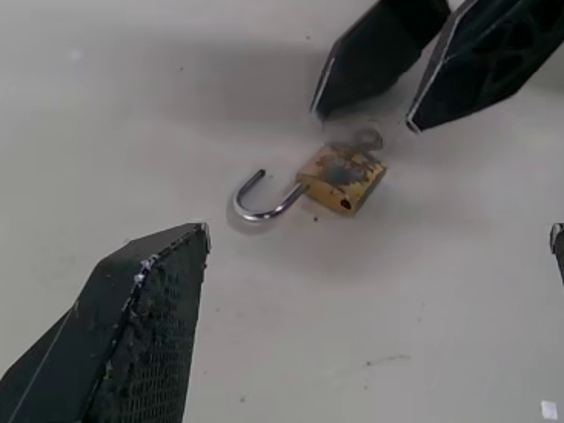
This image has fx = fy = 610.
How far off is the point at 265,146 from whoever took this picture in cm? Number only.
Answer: 21.6
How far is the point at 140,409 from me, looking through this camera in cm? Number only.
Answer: 7.2
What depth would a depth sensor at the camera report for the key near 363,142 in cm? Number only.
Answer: 22.3
